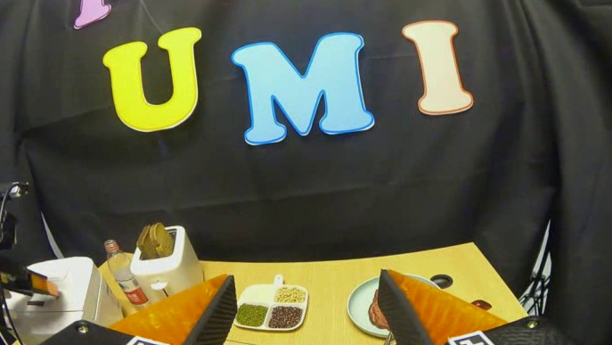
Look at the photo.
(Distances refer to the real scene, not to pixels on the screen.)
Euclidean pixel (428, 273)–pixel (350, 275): 18.4 cm
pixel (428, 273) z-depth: 59.0 cm
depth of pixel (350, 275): 63.3 cm
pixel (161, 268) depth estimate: 48.5 cm
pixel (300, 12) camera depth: 64.1 cm
